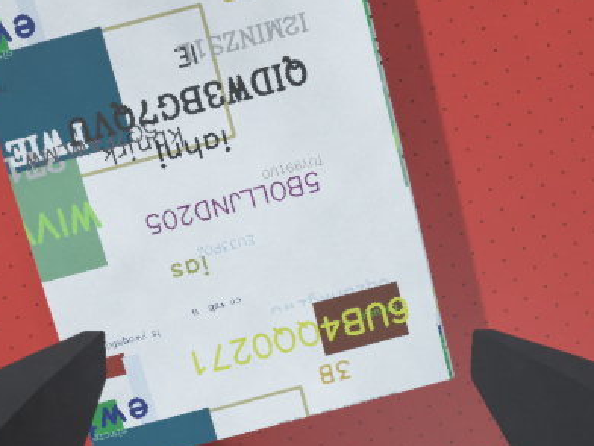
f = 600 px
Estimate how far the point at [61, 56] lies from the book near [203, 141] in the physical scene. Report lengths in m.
0.058m

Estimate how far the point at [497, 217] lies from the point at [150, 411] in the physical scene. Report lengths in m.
0.158m

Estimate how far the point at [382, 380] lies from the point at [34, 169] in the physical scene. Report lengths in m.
0.150m

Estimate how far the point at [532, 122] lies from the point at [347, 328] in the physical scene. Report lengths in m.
0.113m

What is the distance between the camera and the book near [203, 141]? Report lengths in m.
0.210m

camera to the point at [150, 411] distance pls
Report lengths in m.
0.225m

